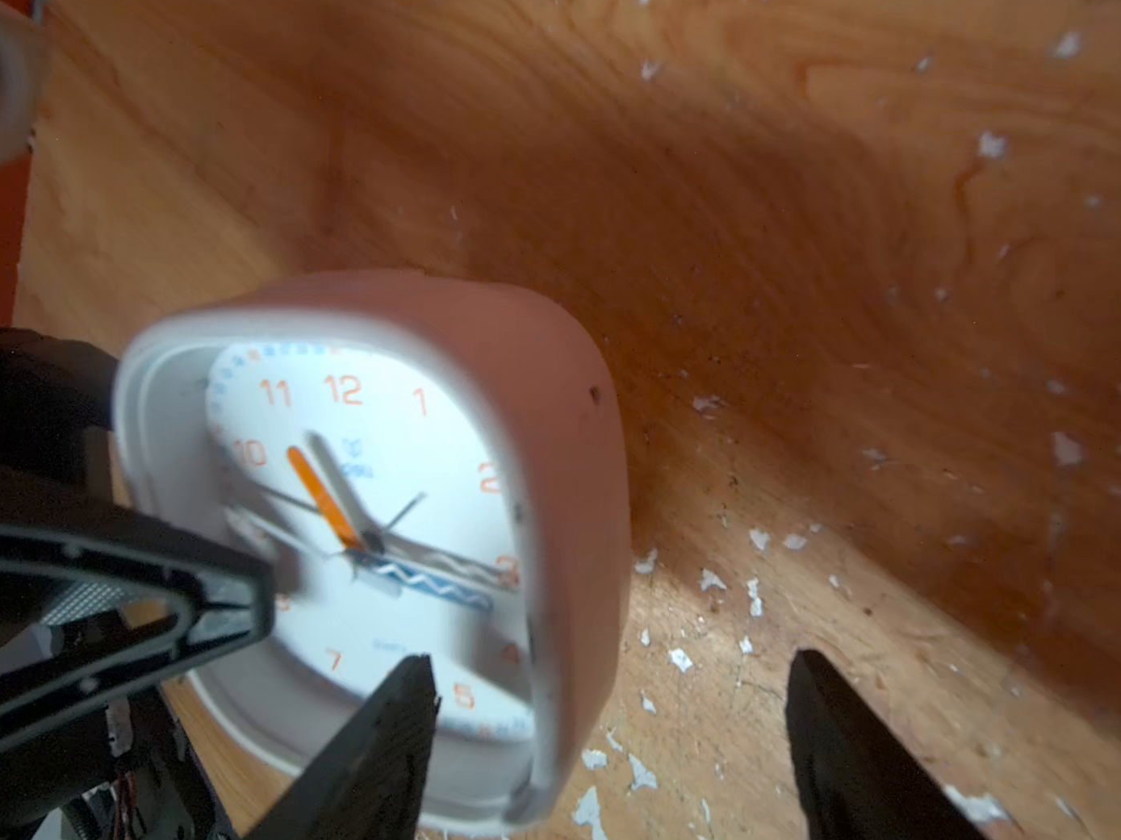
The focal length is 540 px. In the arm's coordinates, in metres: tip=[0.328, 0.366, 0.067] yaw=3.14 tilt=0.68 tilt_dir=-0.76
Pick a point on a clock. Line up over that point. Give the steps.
Clock: pixel (369, 424)
Spot straight below the gripper: (715, 587)
Error right in the image ≈ -0.056 m
Error up in the image ≈ 0.040 m
Image right, in the arm's axes = (cos(yaw), sin(yaw)) = (cos(3.14), sin(3.14)) = (-1.000, 0.002)
Image up, in the arm's axes = (-sin(yaw), cos(yaw)) = (-0.002, -1.000)
Move = error right × image right + error up × image up = -0.056 × (-1.000, 0.002) + 0.040 × (-0.002, -1.000) = (0.056, -0.040) m
New position = tip + move = (0.328, 0.366) + (0.056, -0.040) = (0.384, 0.326) m
Length of the move = √(0.056² + (-0.040)²) = 0.069 m
Lined up before the move (within 0.02 m)? 0.069 ≥ 0.02, so no
